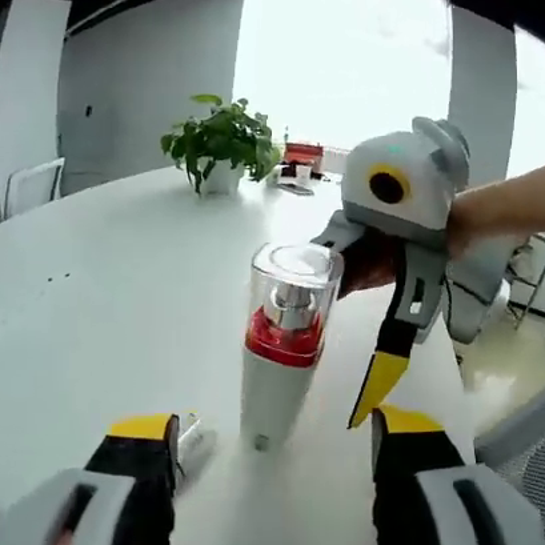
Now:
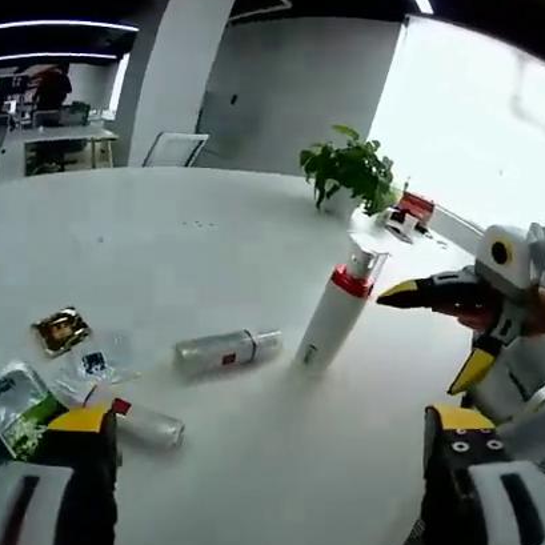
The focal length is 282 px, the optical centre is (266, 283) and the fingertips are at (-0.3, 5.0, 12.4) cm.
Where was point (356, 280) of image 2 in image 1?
[291, 335]
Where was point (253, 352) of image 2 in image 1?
[180, 468]
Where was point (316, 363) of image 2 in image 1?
[272, 446]
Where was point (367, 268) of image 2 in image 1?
[303, 312]
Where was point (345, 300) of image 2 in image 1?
[285, 374]
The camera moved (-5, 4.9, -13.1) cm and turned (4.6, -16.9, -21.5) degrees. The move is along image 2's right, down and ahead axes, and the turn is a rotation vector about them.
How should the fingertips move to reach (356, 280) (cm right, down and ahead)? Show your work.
In image 1: (291, 335)
Lens distortion: small
With the camera's turn undone = (291, 335) rotated by (-4.6, 16.9, 21.5) degrees = (351, 385)
Parallax in y = 385 - 280 = 105 px
Pixels from centre = 385 - 283 = 102 px
Depth = (focal length * move down - pixels from centre * move ahead) / parallax = (282 * 4.9 - 102 * (-13.1)) / 105 = (1381.8 - (-1336.2)) / 105 = 2718 / 105 = 25.9 cm
Right of the camera ~ 8.6 cm
Down from the camera ~ -0.3 cm
From the fingertips = (right, down, depth) - fingertips = (8.6, -0.3, 25.9) - (-0.3, 5.0, 12.4) = (8.9, -5.3, 13.5) cm
If I closed now, would that point be between the fingertips? no
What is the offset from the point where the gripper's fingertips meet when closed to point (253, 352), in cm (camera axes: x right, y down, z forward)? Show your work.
In image 1: (180, 468)
Lens distortion: too large to triangulate
Estimated depth ~ 30.3 cm
Right of the camera = (x - centre x) * depth / focal length = (253 - 266) * 30.3 / 282 = -1.4 cm
Down from the camera = (y - centre y) * depth / focal length = (352 - 283) * 30.3 / 282 = 7.4 cm
From the fingertips = (right, down, depth) - fingertips = (-1.4, 7.4, 30.3) - (-0.3, 5.0, 12.4) = (-1.1, 2.4, 17.9) cm
If I closed now, would that point be between the fingertips? no
